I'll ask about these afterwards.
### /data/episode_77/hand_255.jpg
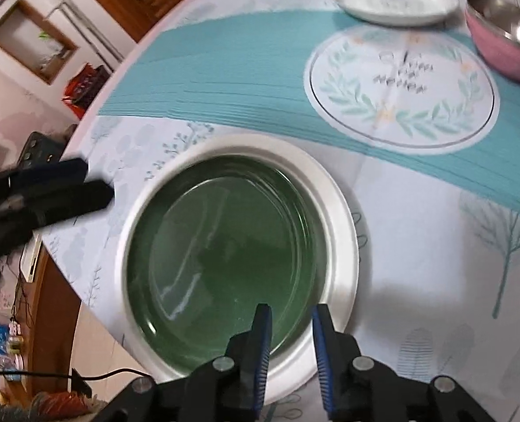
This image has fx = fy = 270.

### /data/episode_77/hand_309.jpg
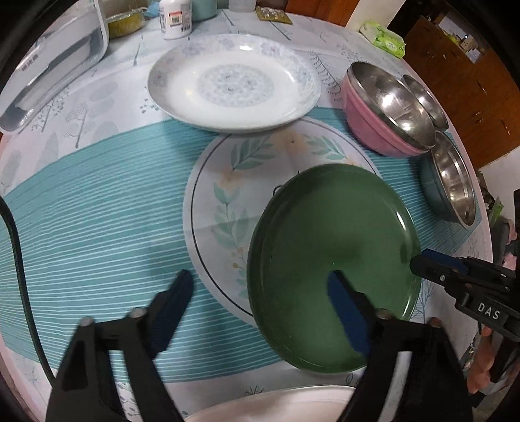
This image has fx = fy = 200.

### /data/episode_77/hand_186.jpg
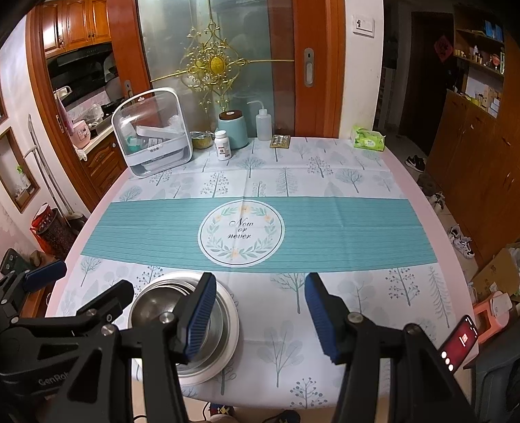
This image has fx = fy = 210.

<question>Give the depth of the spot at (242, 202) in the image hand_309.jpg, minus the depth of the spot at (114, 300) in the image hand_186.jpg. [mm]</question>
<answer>53</answer>
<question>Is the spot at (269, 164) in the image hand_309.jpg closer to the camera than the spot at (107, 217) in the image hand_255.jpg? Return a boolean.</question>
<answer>true</answer>
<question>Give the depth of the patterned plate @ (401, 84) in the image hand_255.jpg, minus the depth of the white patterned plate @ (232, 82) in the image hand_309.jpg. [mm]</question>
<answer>29</answer>
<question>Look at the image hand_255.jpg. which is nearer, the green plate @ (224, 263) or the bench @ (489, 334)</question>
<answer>bench</answer>
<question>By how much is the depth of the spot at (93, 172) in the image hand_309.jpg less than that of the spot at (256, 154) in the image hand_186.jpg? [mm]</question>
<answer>595</answer>
